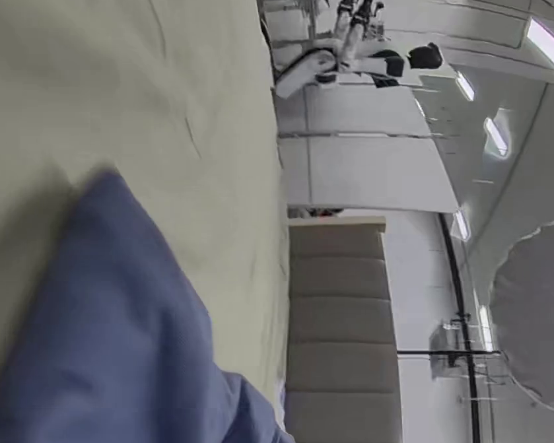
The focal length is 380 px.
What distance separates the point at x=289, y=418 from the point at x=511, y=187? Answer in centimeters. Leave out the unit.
883.4

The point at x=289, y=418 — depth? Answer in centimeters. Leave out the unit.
92.0

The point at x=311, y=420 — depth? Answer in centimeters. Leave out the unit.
91.4

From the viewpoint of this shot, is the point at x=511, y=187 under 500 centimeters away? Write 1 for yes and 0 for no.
0

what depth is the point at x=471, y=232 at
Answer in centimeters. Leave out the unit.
881.0

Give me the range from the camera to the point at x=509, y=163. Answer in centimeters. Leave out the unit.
785.2

